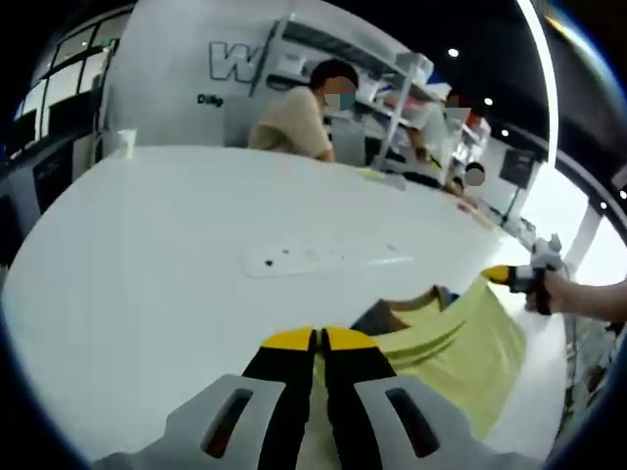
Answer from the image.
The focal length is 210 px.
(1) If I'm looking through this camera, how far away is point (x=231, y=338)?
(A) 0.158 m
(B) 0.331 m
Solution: A
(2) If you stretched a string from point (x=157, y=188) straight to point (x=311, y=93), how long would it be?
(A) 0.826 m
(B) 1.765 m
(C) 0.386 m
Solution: A
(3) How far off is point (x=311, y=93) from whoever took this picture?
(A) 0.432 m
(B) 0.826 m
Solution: B
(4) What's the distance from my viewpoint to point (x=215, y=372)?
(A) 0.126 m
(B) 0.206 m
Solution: A
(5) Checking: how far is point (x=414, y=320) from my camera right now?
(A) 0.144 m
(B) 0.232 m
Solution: B
